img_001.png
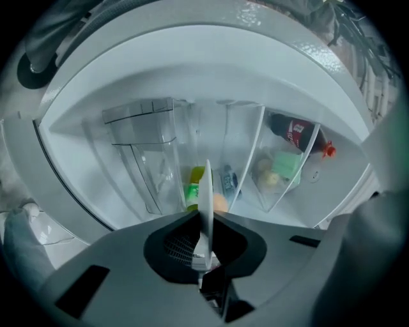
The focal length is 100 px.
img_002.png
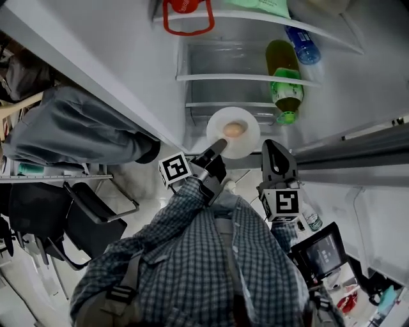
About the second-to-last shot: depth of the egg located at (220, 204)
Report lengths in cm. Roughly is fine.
13 cm.

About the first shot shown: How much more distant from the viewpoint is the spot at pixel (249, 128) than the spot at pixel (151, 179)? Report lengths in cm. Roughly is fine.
21 cm.

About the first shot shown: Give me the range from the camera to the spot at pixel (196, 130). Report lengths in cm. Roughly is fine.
44 cm.

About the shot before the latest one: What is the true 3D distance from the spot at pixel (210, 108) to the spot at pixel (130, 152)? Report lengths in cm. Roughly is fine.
35 cm.

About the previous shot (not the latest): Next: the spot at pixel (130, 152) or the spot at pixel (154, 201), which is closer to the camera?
The spot at pixel (130, 152).

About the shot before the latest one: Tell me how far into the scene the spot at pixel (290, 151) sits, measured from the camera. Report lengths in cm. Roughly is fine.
29 cm.

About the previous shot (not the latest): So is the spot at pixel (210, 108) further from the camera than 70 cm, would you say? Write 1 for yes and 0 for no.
0

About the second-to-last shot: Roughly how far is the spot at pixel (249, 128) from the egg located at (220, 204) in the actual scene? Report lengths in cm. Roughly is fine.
43 cm.

